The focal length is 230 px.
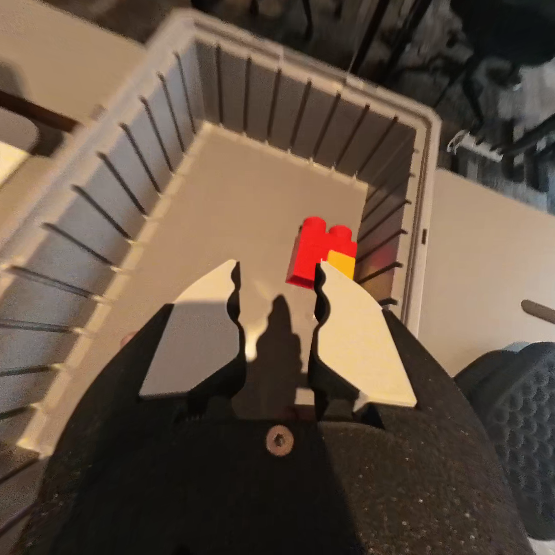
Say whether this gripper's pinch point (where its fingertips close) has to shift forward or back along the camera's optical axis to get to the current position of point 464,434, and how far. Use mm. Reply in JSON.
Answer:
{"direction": "back", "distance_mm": 89}

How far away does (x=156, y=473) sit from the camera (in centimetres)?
4.5

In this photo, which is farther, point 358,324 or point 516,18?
point 516,18

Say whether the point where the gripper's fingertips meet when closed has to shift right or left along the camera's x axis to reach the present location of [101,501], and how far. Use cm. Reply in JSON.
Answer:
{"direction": "left", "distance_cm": 3.2}

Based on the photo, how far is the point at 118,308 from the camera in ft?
0.74

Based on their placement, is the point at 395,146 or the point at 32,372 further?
the point at 395,146

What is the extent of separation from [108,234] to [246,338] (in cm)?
15.8

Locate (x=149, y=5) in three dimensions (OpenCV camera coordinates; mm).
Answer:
(-778, -1648, 1410)

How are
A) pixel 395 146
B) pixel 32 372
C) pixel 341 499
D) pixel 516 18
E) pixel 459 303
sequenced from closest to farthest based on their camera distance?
pixel 341 499 < pixel 32 372 < pixel 395 146 < pixel 459 303 < pixel 516 18

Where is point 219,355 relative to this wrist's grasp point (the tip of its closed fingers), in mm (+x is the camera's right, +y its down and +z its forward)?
(-19, 32, -72)

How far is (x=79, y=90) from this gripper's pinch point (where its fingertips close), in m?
0.36

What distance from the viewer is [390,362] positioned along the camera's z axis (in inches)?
2.85

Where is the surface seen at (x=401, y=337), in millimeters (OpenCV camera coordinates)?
(43, 21, 81)

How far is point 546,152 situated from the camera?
1.54m

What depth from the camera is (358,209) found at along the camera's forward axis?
30.6cm

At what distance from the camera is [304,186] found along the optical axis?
11.92 inches

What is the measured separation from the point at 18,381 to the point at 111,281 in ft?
0.32

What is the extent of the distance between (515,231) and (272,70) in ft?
1.27

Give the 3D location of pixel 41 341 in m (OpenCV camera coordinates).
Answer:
(-0.179, 0.048, 0.176)

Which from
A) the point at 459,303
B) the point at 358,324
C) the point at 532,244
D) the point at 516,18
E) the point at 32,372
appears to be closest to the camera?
the point at 358,324

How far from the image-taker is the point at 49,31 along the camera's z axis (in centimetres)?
30.8

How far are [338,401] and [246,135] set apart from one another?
33.5 centimetres

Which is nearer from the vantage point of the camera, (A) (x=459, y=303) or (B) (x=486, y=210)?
(A) (x=459, y=303)

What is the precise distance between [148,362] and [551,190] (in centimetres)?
236.9

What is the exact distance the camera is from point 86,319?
216mm

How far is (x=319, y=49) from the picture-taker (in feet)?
5.10

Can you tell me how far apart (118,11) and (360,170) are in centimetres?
202.6
